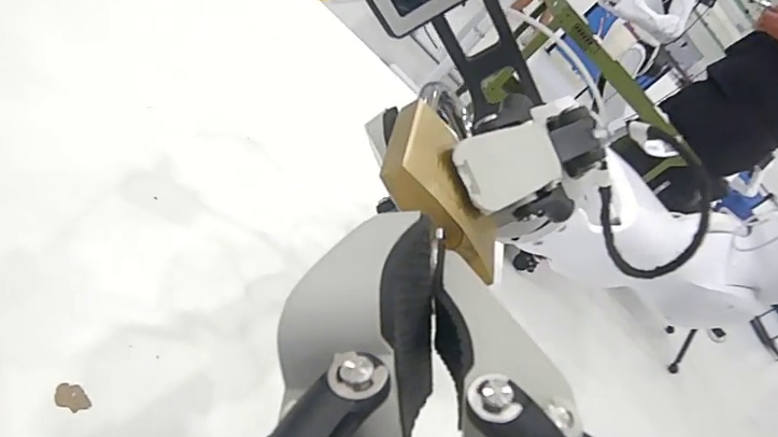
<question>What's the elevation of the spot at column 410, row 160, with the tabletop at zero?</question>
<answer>Its height is 0.184 m.</answer>
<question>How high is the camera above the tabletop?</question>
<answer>It's 0.235 m up.</answer>
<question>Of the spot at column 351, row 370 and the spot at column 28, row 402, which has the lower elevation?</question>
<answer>The spot at column 28, row 402 is lower.</answer>
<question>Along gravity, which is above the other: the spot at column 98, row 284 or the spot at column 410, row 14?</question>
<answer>The spot at column 410, row 14 is higher.</answer>
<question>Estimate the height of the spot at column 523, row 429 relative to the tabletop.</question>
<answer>It's 0.189 m up.</answer>
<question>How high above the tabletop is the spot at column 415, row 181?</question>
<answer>Its height is 0.181 m.</answer>
